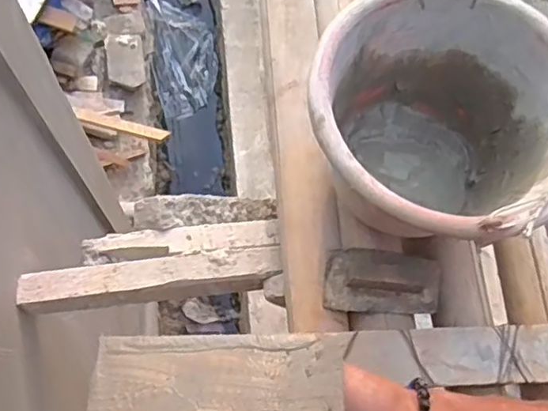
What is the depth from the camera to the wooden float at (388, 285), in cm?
62.9
